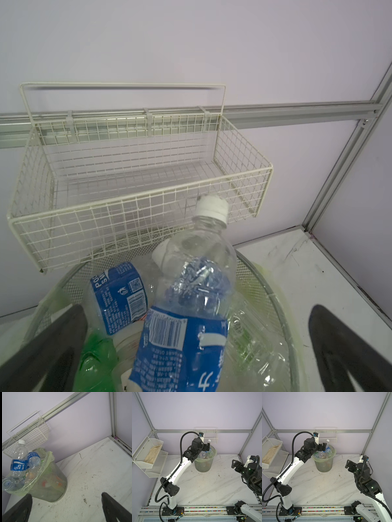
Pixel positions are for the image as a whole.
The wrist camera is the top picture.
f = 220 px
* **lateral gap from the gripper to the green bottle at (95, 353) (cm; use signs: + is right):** -11.5
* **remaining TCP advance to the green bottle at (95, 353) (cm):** 8.6
